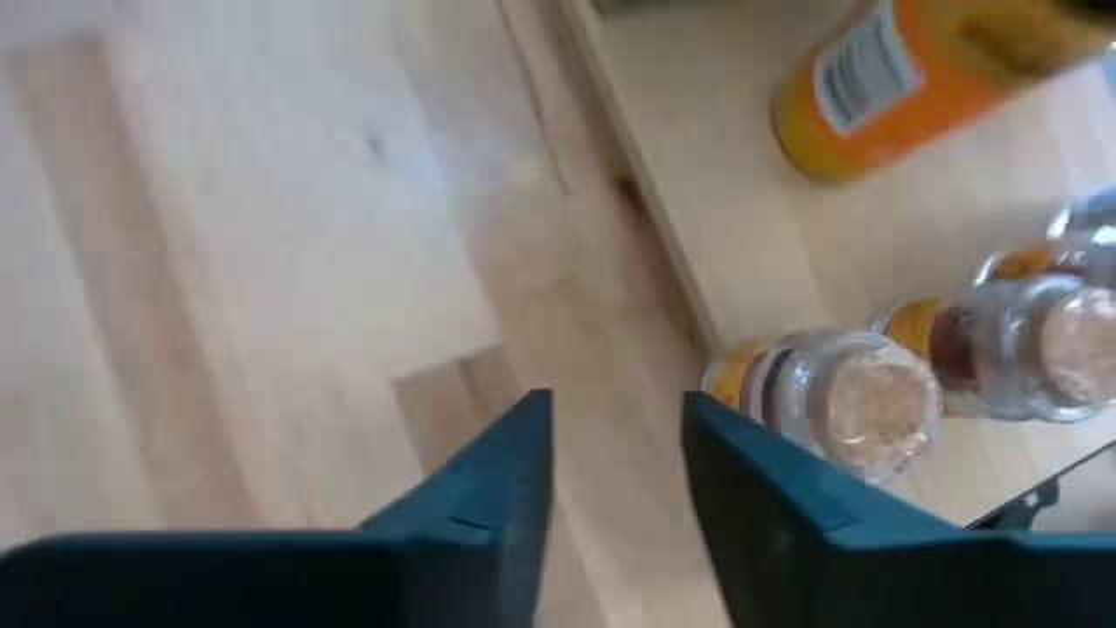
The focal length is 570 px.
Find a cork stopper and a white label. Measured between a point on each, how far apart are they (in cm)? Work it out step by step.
Cork stopper: pixel (1078, 325), depth ≈ 15.4 cm
White label: pixel (877, 88), depth ≈ 16.9 cm
Gap across the image ≈ 8.5 cm
Depth gap = 16.9 - 15.4 = 1.5 cm
Straight-line distance = sqrt(gap across the image^2 + depth gap^2) = sqrt(8.5^2 + 1.5^2) = 8.6 cm
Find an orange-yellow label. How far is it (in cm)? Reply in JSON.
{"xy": [912, 320], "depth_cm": 19.3}
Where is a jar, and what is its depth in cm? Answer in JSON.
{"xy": [1017, 346], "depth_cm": 16.0}
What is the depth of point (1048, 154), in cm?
22.4
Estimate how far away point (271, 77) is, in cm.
21.8
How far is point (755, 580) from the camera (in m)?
0.07
